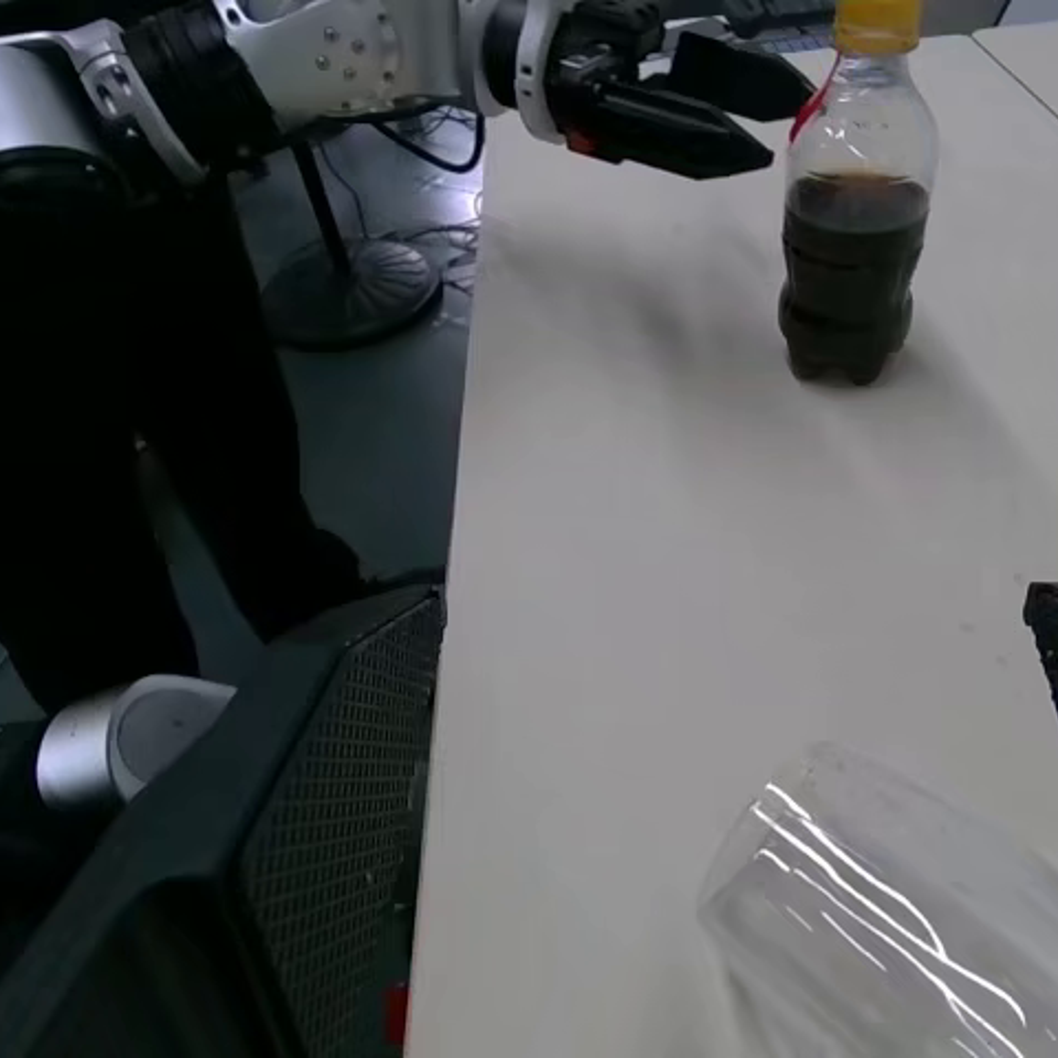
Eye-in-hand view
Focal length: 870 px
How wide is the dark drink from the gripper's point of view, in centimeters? about 5.0 centimetres
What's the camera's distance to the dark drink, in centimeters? about 32.8 centimetres
